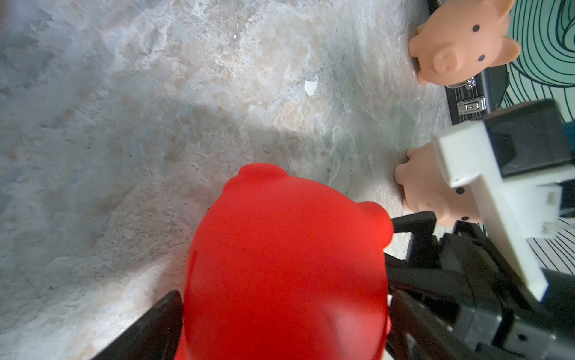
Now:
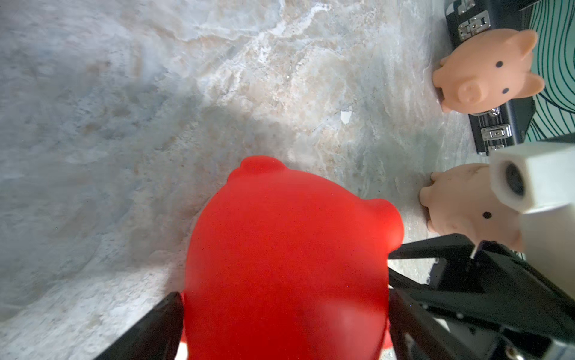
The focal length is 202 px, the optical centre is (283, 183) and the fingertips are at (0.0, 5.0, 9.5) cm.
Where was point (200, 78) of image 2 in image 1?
[106, 32]
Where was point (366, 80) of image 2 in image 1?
[334, 45]
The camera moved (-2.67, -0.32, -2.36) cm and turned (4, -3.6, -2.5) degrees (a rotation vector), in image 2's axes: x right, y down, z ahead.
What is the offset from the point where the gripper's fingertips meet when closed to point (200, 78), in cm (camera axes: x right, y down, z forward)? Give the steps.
Same point in image 1: (106, 32)
Lens distortion: small
With the camera's turn undone = (106, 32) rotated by (-4, 3.6, 2.5) degrees = (140, 53)
Shift in x = 140 − 200 = -60 px
Pixels from centre = 140 − 283 = -143 px
Depth = (focal length × move right − pixels from centre × move ahead) / shift = (202 × (-2.67) − (-143) × (-2.36)) / (-60) = (-539.34 − 337.48) / (-60) = -876.82 / (-60) = 14.6 cm
Right of the camera ≈ -6.0 cm
Down from the camera ≈ -7.1 cm
Offset = (right, down, depth) − fingertips = (-6.0, -7.1, 14.6) − (0.0, 5.0, 9.5) = (-6.0, -12.1, 5.1) cm
Between the fingers? no
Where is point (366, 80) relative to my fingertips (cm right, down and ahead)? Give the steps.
Same point in image 1: (334, 45)
Lens distortion: small
With the camera's turn undone = (334, 45) rotated by (-4, 3.6, 2.5) degrees = (351, 65)
Shift in x = 351 − 366 = -15 px
Pixels from centre = 351 − 283 = 68 px
Depth = (focal length × move right − pixels from centre × move ahead) / shift = (202 × (-2.67) − 68 × (-2.36)) / (-15) = (-539.34 − (-160.48)) / (-15) = -378.86 / (-15) = 25.3 cm
Right of the camera ≈ 10.4 cm
Down from the camera ≈ -12.1 cm
Offset = (right, down, depth) − fingertips = (10.4, -12.1, 25.3) − (0.0, 5.0, 9.5) = (10.4, -17.1, 15.8) cm
Between the fingers? no
